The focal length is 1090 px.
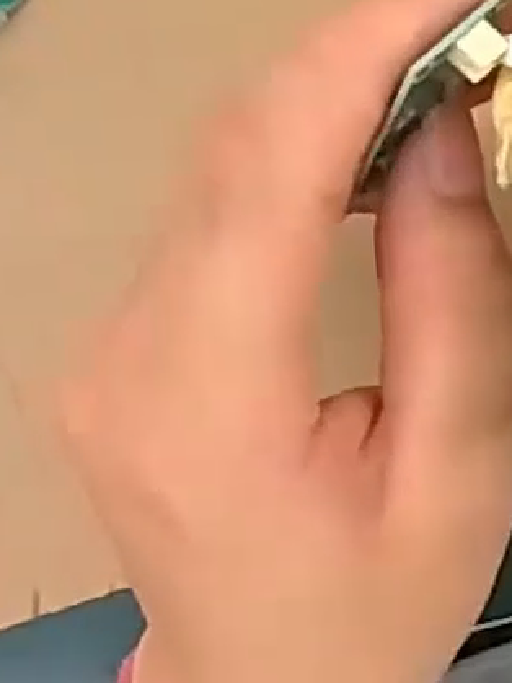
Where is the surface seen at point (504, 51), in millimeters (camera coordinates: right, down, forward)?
(29, -33, 126)

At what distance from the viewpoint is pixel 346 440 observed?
0.495ft

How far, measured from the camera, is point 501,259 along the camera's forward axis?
0.491ft

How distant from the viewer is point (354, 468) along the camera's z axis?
0.494 feet

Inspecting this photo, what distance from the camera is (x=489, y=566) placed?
16.8 centimetres

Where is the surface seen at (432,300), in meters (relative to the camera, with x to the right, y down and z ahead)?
(0.024, -0.006, 0.148)

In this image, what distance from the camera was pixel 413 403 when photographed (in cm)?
15.0

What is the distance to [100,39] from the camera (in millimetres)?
265

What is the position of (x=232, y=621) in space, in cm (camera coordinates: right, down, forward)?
(-0.3, 4.0, 15.6)

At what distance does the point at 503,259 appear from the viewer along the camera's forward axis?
150mm

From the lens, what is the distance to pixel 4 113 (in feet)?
0.89

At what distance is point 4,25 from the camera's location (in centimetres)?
26.7
